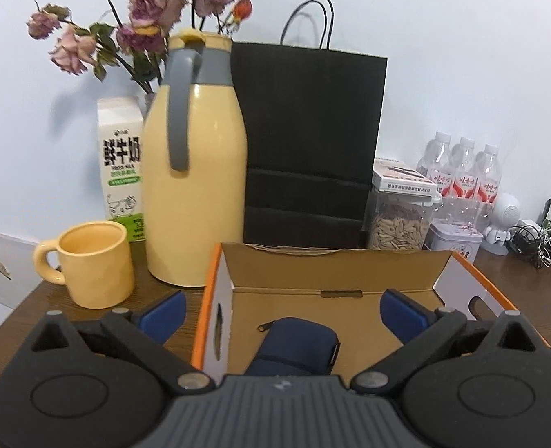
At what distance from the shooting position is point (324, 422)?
0.155ft

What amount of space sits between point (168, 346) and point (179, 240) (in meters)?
0.126

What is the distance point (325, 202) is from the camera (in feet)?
1.575

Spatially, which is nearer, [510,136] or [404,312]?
[404,312]

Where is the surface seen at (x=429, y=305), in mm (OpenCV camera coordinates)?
(213, 115, 375)

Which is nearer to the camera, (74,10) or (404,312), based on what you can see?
(404,312)

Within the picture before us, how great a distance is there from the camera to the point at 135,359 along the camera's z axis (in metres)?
0.068

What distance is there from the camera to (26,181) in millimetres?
613

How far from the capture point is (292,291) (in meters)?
0.388

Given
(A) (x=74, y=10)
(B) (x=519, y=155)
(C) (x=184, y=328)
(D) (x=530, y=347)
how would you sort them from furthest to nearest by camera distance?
(B) (x=519, y=155), (A) (x=74, y=10), (C) (x=184, y=328), (D) (x=530, y=347)

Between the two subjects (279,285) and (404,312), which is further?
(279,285)

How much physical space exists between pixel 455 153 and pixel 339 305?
407 millimetres

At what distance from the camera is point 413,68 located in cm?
48.6

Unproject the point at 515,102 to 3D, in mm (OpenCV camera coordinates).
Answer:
(535, -268, 482)

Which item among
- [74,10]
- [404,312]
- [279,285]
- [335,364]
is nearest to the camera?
[404,312]

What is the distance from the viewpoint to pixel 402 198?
44.1 centimetres

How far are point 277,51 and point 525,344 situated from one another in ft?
1.508

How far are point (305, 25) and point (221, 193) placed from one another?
36.5cm

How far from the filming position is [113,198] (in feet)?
1.399

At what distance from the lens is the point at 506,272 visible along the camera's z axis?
47.2 cm

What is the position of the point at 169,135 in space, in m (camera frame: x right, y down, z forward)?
(-0.104, -0.085, 0.276)

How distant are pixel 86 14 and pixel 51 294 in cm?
57.3

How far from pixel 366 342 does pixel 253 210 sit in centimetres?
27.3
